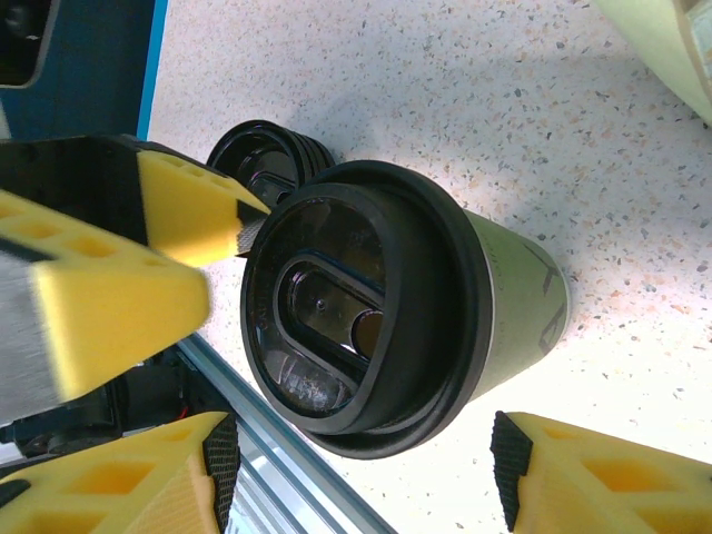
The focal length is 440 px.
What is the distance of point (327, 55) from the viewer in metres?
0.32

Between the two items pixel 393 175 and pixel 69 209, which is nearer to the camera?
pixel 393 175

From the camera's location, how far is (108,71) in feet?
1.98

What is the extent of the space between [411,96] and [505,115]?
0.222 ft

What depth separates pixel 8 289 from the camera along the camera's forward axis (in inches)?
3.39

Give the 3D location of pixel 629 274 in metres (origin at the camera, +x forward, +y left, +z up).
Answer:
(0.180, -0.113, -0.001)

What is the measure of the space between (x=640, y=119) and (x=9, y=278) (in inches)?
8.60

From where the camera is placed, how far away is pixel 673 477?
6.3 cm

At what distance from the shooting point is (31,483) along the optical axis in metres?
0.06

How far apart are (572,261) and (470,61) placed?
0.12 metres

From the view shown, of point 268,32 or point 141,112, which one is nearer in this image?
point 268,32

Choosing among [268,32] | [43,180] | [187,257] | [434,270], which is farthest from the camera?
[268,32]

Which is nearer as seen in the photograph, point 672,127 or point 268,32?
point 672,127

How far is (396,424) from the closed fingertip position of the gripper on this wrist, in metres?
0.03

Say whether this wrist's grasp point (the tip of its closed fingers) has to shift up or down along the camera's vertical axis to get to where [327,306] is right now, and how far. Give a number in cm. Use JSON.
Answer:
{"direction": "up", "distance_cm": 2.4}

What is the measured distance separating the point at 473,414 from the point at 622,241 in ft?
0.36

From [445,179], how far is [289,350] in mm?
150

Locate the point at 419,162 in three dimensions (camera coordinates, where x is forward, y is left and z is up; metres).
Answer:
(0.259, -0.037, 0.065)

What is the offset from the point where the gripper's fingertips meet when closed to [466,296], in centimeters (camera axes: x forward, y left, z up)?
(1.9, -2.7, 2.8)

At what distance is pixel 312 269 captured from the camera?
0.14 meters

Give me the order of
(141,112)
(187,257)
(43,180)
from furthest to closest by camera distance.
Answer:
1. (141,112)
2. (187,257)
3. (43,180)

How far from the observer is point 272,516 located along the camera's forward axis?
1.151 ft

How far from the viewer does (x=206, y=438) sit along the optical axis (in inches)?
3.06

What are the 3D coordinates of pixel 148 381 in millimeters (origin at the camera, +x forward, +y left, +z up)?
(427, 206, -108)

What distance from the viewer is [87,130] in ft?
1.99

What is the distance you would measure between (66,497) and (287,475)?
1.008 ft

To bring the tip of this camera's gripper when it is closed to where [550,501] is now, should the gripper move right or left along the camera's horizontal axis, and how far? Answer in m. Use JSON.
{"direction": "right", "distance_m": 0.029}
